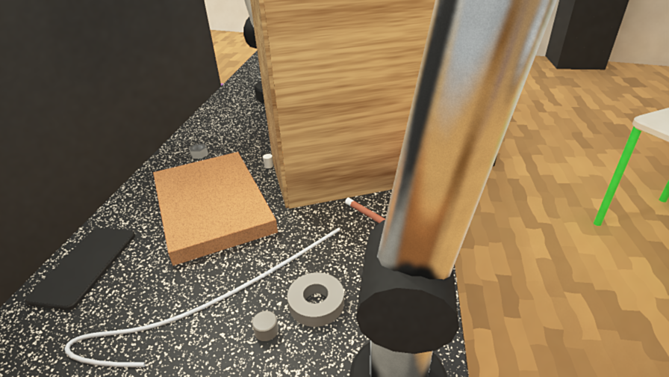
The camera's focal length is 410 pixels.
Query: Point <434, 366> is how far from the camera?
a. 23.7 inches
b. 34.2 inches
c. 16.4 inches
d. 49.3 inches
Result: c
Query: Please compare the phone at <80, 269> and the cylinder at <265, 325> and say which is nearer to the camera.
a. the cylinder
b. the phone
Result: a
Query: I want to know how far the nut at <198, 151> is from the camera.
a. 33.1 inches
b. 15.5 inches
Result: a
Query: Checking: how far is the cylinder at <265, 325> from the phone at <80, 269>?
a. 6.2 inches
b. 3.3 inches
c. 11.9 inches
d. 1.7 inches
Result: c
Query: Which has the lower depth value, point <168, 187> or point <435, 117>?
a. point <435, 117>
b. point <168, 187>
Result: a
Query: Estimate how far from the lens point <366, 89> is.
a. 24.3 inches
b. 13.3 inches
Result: a
